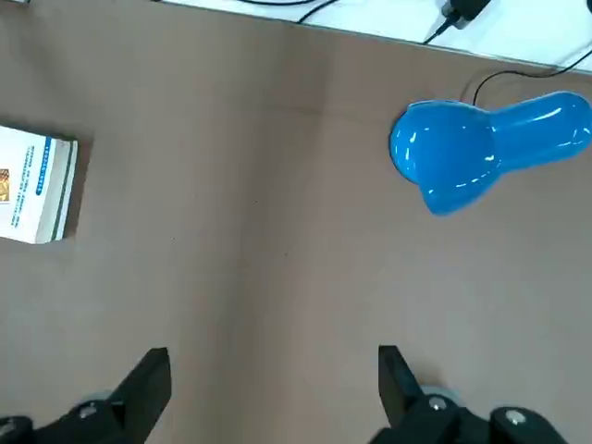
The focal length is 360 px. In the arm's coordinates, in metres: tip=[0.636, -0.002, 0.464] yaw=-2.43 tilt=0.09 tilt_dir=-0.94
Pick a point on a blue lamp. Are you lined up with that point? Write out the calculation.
Blue lamp: at (453, 148)
Where the gripper would land: (291, 247)
Offset right in the picture ≈ 0.139 m
Offset up in the picture ≈ 0.112 m
Picture right, in the arm's axes = (cos(yaw), sin(yaw)) = (cos(-2.43), sin(-2.43)) = (-0.757, -0.653)
Picture up, in the arm's axes = (-sin(yaw), cos(yaw)) = (0.653, -0.757)
Move = offset right · picture right + offset up · picture up = 0.139 · (-0.757, -0.653) + 0.112 · (0.653, -0.757) = (-0.032, -0.176) m
Target = tip + move = (0.636, -0.002) + (-0.032, -0.176) = (0.604, -0.178) m
Distance to move = √((-0.032)² + (-0.176)²) = 0.179 m
Lined up (within 0.02 m)? 0.179 ≥ 0.02, so no
